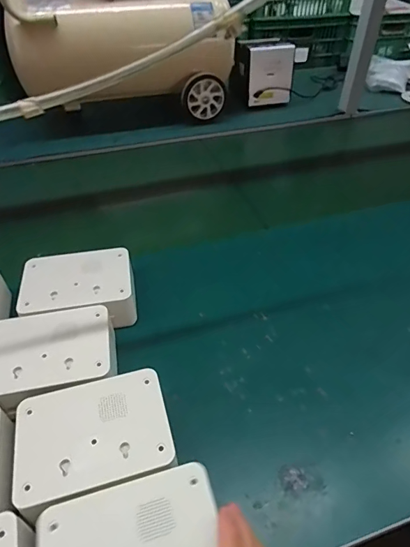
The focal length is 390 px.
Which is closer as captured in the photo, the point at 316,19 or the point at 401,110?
the point at 401,110

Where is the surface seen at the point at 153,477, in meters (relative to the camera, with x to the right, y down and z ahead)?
(-0.044, 0.176, 0.338)

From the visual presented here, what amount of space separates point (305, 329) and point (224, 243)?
189mm

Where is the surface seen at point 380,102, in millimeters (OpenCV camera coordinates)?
(488, -476, 1090)

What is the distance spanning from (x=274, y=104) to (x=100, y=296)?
2.625ft

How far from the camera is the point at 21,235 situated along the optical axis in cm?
77.3

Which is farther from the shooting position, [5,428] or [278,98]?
[278,98]

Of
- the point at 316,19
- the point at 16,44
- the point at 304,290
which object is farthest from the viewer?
the point at 316,19

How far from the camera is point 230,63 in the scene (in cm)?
98.7

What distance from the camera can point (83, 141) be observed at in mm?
924

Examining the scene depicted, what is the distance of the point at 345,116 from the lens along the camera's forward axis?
1015mm

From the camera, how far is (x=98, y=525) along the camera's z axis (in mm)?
313

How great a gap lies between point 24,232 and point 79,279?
342 mm

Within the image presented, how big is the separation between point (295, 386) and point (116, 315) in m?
0.235

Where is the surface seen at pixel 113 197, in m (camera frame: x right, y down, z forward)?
(-0.189, -0.157, 0.807)

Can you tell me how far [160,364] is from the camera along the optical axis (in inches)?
18.72

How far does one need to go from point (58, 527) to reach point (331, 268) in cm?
47.6

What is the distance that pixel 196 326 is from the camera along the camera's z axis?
516 mm

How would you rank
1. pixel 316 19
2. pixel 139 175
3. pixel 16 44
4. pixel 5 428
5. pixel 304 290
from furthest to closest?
pixel 316 19
pixel 139 175
pixel 16 44
pixel 304 290
pixel 5 428

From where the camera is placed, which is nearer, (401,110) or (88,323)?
(88,323)

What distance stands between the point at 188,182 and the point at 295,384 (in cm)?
50.7

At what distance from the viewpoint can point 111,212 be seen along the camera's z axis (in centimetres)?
81.7

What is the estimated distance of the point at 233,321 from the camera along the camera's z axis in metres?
0.521
